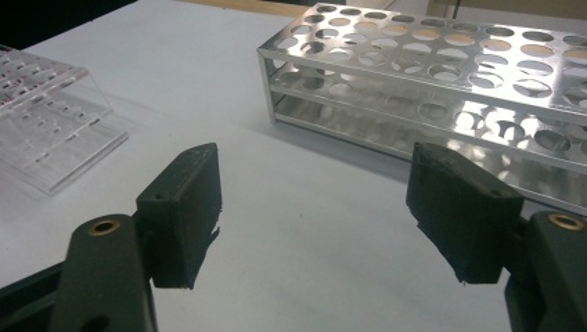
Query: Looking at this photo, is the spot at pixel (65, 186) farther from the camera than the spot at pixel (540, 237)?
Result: yep
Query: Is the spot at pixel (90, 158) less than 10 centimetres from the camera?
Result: nope
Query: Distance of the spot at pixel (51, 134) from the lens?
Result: 24.7 centimetres, roughly.
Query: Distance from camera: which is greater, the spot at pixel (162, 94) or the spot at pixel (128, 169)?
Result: The spot at pixel (162, 94) is deeper.
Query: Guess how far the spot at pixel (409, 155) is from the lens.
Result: That's 22.5 centimetres.
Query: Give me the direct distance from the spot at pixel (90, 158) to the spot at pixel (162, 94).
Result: About 10.8 centimetres apart.
